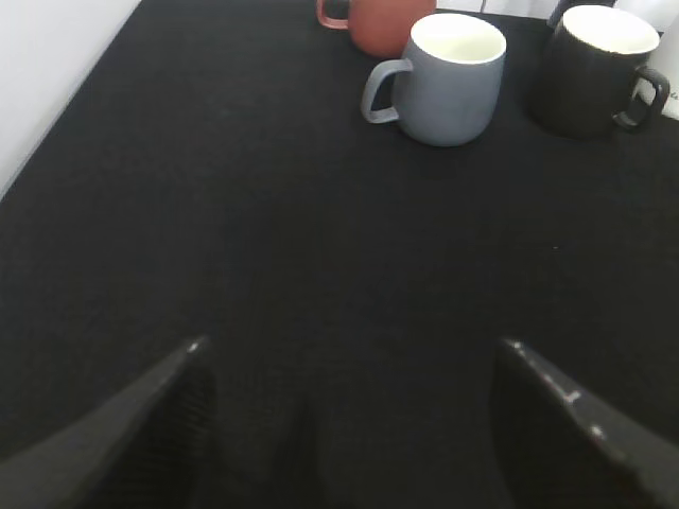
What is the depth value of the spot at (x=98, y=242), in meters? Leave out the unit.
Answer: 0.353
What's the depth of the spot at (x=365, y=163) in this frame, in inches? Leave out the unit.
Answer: 16.8
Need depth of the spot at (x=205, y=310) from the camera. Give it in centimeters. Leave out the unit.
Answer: 32.5
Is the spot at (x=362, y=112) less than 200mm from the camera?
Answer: No
